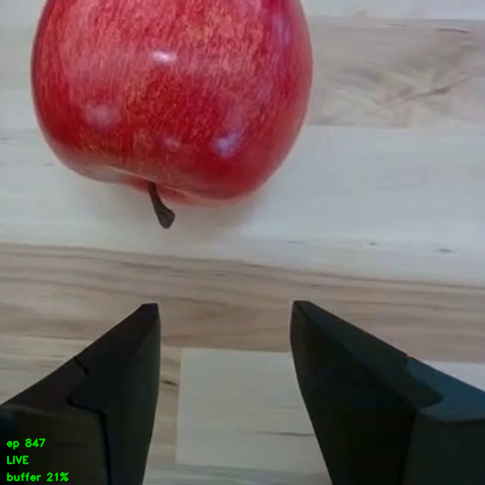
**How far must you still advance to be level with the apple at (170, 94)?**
1.4 cm

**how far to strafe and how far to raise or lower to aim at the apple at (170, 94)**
Left by 1.4 cm, then up by 5.4 cm

